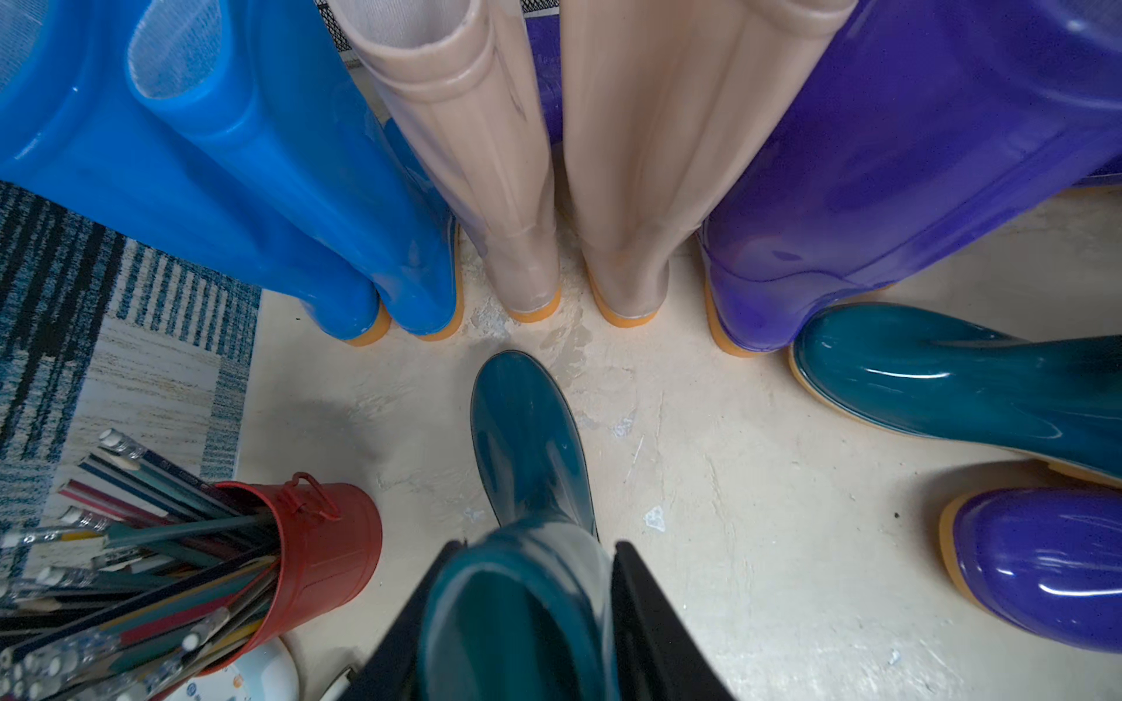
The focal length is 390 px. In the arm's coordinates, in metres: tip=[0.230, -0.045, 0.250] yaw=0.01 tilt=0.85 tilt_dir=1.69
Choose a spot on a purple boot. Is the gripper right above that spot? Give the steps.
Purple boot: at (956, 110)
Spot straight below the gripper: (580, 521)
Gap right in the picture ≈ 0.129 m
Gap up in the picture ≈ 0.118 m
Picture right, in the arm's axes = (cos(yaw), sin(yaw)) = (cos(0.01), sin(0.01)) = (1.000, 0.010)
Picture up, in the arm's axes = (-sin(yaw), cos(yaw)) = (-0.010, 1.000)
Move = gap right * picture right + gap up * picture up = 0.129 * (1.000, 0.010) + 0.118 * (-0.010, 1.000) = (0.128, 0.119) m
New position = tip + move = (0.230, -0.045) + (0.128, 0.119) = (0.358, 0.074) m
Length of the move = sqrt(0.128^2 + 0.119^2) = 0.175 m
Lined up (within 0.02 m)? 0.175 >= 0.02, so no
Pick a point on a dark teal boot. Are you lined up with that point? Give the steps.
Dark teal boot: at (909, 368)
Spot straight below the gripper: (580, 521)
Gap right in the picture ≈ 0.236 m
Gap up in the picture ≈ 0.095 m
Picture right, in the arm's axes = (cos(yaw), sin(yaw)) = (cos(0.01), sin(0.01)) = (1.000, 0.010)
Picture up, in the arm's axes = (-sin(yaw), cos(yaw)) = (-0.010, 1.000)
Move = gap right * picture right + gap up * picture up = 0.236 * (1.000, 0.010) + 0.095 * (-0.010, 1.000) = (0.235, 0.097) m
New position = tip + move = (0.230, -0.045) + (0.235, 0.097) = (0.465, 0.052) m
Length of the move = sqrt(0.235^2 + 0.097^2) = 0.254 m
Lined up (within 0.02 m)? 0.254 >= 0.02, so no
